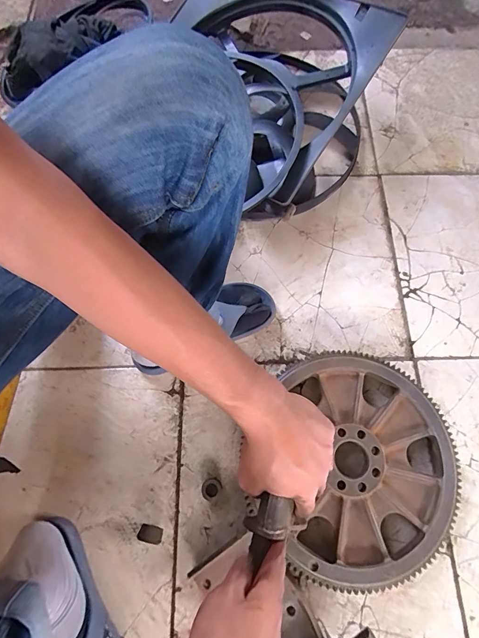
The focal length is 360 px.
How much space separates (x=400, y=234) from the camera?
694mm

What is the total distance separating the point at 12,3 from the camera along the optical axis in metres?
0.880

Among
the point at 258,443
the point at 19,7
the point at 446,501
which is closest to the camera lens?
the point at 258,443

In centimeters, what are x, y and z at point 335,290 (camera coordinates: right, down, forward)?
(18.5, -5.5, 66.8)

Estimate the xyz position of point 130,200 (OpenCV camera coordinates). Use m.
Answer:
(-0.080, -0.088, 0.262)

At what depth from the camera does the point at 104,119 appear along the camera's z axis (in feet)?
0.753

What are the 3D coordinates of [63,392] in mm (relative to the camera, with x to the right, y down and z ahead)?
(-294, 122, 627)

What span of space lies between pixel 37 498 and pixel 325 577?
1.441 feet

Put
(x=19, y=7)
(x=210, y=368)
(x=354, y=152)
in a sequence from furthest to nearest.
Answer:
(x=19, y=7) → (x=354, y=152) → (x=210, y=368)

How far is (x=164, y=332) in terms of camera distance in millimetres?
261

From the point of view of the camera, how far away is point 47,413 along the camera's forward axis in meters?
0.618

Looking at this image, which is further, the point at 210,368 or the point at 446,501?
the point at 446,501

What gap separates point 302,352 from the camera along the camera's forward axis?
63.4 centimetres

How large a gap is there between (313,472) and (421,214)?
604 millimetres

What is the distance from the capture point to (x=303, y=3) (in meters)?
0.661

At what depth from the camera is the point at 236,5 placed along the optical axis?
0.739 metres

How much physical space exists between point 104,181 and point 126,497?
1.629 feet

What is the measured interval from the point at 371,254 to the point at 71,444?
0.633 m

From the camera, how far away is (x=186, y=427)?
0.602 meters

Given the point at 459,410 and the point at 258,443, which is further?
the point at 459,410

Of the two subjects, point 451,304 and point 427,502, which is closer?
point 427,502

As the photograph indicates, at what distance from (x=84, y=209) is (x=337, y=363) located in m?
0.458

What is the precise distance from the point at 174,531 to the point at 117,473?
4.84 inches
